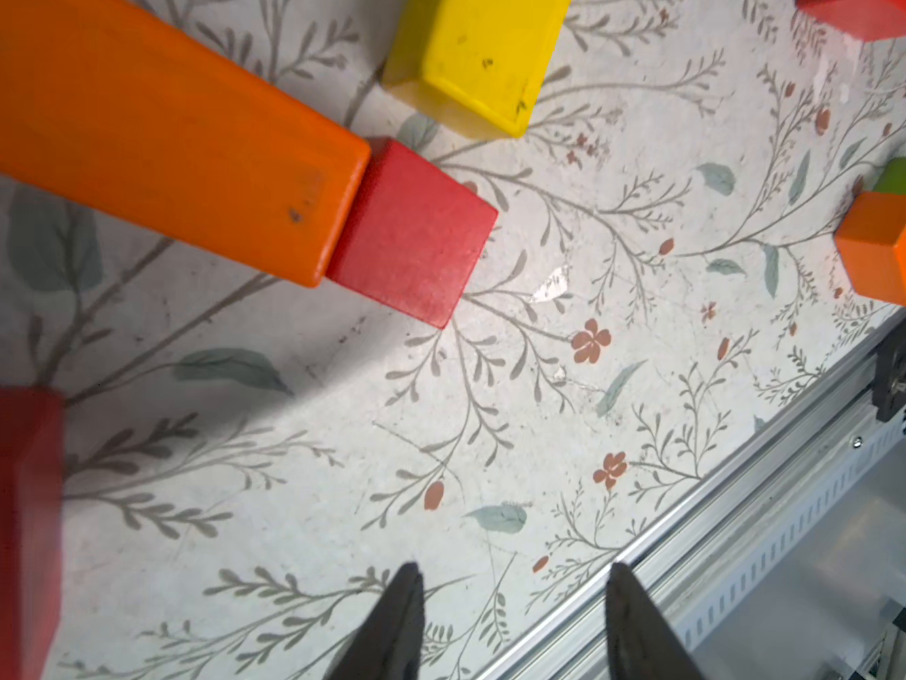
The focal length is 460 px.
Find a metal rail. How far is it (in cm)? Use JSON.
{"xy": [776, 484], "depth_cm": 29.8}
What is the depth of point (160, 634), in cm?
12.1
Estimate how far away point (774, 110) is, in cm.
19.1
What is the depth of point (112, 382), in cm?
10.0
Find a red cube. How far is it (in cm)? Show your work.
Location: (413, 232)
Endpoints: (379, 302), (439, 169)
Apparent span = sqrt((439 - 379)^2 + (302 - 169)^2) = 146 px
Actual span ≈ 2.9 cm
Depth = focal length * actual span / apparent span = 460 * 2.9 / 146 = 9.1 cm
